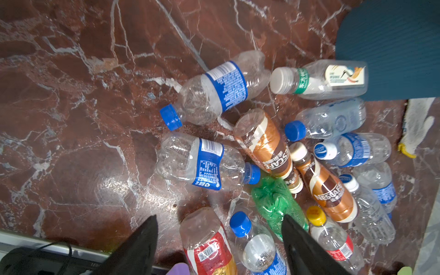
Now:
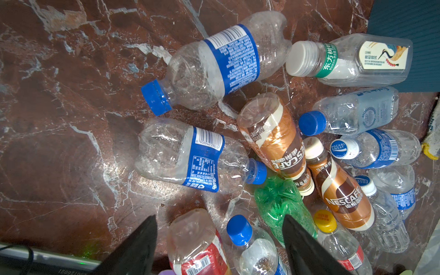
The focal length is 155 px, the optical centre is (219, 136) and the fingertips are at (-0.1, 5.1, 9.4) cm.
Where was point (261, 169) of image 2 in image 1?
[255, 170]
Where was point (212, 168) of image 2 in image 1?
[215, 170]
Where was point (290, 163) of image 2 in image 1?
[277, 163]
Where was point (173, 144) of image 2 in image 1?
[184, 152]
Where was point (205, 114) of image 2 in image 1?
[207, 128]
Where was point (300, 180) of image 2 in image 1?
[289, 178]
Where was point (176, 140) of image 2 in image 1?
[185, 149]
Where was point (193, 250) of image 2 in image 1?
[203, 238]
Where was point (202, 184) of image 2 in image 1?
[208, 183]
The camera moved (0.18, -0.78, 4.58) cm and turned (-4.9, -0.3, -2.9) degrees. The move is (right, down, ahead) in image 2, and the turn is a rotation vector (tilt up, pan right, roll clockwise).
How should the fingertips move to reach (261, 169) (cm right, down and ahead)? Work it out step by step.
Same point in image 1: (255, 170)
Lens distortion: small, but non-square pixels can throw off triangulation
Depth ≈ 20.5 cm
Right of the camera ≈ 5.7 cm
Down from the camera ≈ 4.1 cm
Offset = (right, down, depth) − fingertips = (5.7, 4.1, 20.5) − (-0.1, 5.1, 9.4) = (5.8, -1.0, 11.1) cm
Would the fingertips close on that exact spot? no
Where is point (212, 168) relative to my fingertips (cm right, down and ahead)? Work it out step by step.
Same point in image 1: (215, 170)
Lens distortion: small
Corrected for the turn = (215, 170) rotated by (4.9, 0.3, 2.9) degrees = (215, 156)
Parallax in y = 156 − 168 = -12 px
Pixels from centre = 156 − 136 = 20 px
Depth = (focal length × move down − pixels from centre × move ahead) / parallax = (155 × (-0.78) − 20 × 4.58) / (-12) = (-120.9 − 91.6) / (-12) = -212.5 / (-12) = 17.7 cm
Right of the camera ≈ -0.8 cm
Down from the camera ≈ 3.4 cm
Offset = (right, down, depth) − fingertips = (-0.8, 3.4, 17.7) − (-0.1, 5.1, 9.4) = (-0.7, -1.7, 8.3) cm
Would the fingertips close on that exact spot? no
